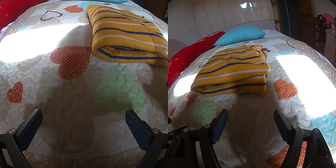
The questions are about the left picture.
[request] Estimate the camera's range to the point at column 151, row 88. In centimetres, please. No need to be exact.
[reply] 16 centimetres.
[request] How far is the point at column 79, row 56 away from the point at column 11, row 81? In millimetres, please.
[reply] 156 millimetres.
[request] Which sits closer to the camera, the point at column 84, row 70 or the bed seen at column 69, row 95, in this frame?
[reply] The bed seen at column 69, row 95.
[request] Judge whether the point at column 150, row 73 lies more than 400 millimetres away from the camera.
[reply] No.
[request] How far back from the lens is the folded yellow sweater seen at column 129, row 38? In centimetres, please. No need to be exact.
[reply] 14 centimetres.
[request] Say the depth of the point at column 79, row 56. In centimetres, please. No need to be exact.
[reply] 19 centimetres.
